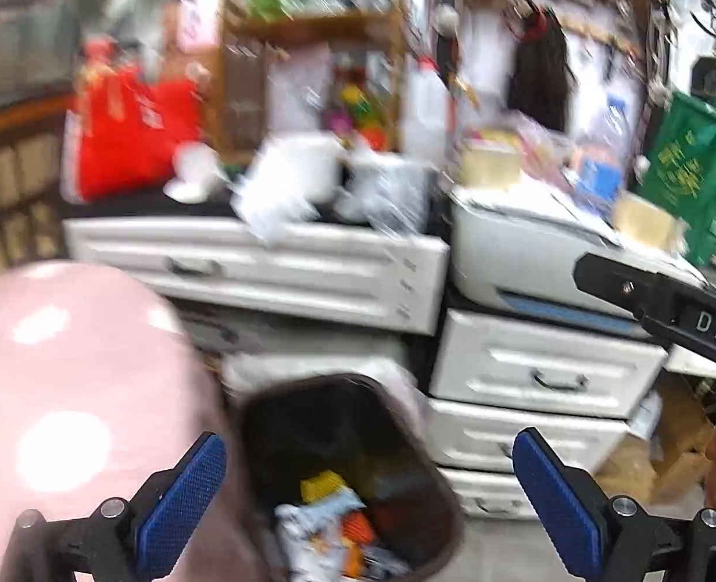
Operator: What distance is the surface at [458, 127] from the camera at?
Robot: 69.8 centimetres.
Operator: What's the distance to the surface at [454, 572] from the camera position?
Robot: 61.5 centimetres.
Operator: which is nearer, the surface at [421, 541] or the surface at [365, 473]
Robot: The surface at [421, 541].
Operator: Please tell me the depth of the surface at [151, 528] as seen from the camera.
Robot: 5.7 centimetres.
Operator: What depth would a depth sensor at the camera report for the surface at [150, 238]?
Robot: 55.5 centimetres.
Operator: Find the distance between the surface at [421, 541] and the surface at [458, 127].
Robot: 76.2 centimetres.
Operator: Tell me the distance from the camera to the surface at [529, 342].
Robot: 51.1 centimetres.
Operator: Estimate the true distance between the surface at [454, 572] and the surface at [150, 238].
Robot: 95.3 centimetres.
